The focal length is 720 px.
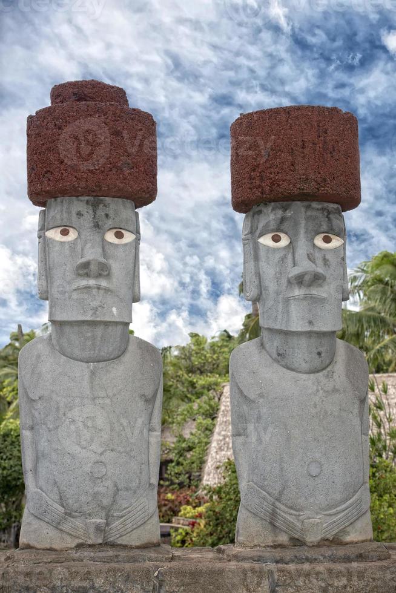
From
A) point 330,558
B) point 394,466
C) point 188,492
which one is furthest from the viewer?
point 188,492

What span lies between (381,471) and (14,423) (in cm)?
982

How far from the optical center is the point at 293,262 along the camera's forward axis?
17.7ft

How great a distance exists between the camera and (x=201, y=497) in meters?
12.6

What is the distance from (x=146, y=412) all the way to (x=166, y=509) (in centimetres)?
1094

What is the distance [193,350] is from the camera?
19031 millimetres

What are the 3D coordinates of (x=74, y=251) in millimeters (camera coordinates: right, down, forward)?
(-924, -338, 5379)

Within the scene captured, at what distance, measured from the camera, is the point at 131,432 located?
537 cm

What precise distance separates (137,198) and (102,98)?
0.85 meters

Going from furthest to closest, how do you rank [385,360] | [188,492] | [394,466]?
[385,360] > [188,492] > [394,466]

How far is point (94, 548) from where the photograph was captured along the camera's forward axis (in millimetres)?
5172

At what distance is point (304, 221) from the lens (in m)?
5.45

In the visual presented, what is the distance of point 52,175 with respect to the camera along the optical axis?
539 cm

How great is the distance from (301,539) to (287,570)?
0.36m

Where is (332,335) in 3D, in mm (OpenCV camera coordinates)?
(1025, 299, 5484)

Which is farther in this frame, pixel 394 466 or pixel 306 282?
pixel 394 466

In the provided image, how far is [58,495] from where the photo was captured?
17.2ft

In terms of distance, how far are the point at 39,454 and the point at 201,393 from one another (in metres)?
12.1

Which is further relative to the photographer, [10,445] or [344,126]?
[10,445]

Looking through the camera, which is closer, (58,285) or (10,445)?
(58,285)

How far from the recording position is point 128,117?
548 cm

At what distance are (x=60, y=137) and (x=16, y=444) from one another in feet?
36.7

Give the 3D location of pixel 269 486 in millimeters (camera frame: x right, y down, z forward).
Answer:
(522, 1386, 5223)
